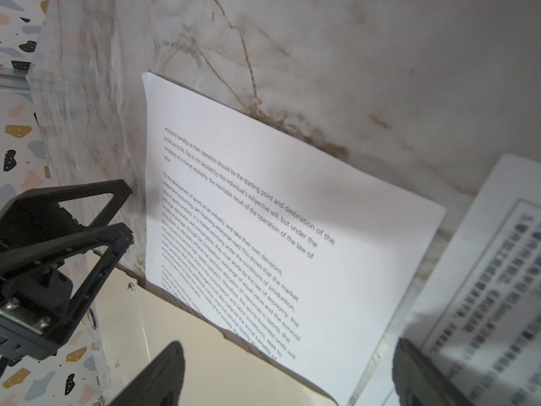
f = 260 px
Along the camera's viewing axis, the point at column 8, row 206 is 8.6 inches out.
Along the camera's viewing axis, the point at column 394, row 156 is 3.2 inches out.
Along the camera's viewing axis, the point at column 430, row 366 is 2.9 inches out.
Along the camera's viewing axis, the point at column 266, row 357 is 5.9 inches out.
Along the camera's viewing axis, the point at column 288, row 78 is 4.3 inches out.
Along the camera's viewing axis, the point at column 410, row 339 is 3.5 inches out.
